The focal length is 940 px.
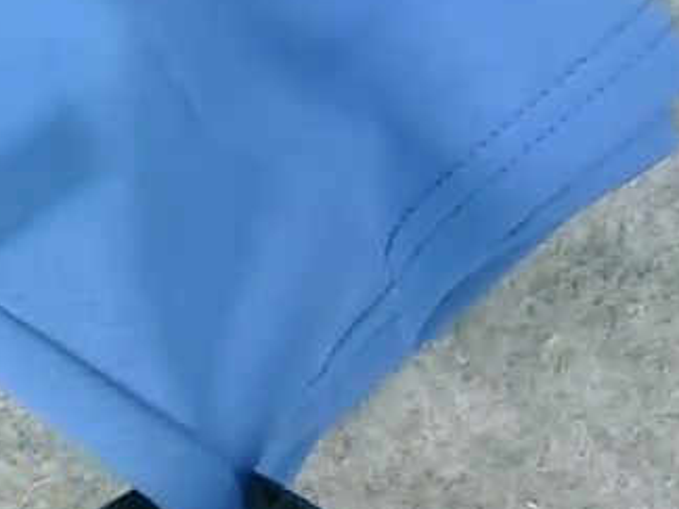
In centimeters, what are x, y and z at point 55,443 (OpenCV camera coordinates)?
(-6.5, 4.3, 21.1)

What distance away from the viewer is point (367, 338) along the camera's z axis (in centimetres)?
18.7

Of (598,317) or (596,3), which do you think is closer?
(596,3)

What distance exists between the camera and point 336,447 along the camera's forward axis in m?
0.219

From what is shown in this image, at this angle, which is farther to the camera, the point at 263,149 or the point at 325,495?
the point at 325,495

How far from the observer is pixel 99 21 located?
17.0cm

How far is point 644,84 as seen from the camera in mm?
184

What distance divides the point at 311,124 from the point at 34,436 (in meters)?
0.097

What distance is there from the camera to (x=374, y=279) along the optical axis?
18.5 centimetres

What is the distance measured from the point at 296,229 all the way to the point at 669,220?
0.084 m

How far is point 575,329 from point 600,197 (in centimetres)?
3.5

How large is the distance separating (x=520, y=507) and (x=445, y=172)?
0.301ft

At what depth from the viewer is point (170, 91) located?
0.174 metres

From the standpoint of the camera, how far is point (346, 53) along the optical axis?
177 mm

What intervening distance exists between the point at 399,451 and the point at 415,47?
0.094 meters

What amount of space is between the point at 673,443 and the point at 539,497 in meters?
0.034

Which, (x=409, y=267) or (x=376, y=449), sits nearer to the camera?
(x=409, y=267)

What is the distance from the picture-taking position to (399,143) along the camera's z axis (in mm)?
182

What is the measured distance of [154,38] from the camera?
172 mm

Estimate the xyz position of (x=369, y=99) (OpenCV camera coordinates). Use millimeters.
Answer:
(6, -29, 180)

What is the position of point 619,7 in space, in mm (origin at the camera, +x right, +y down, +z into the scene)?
(51, -45, 181)
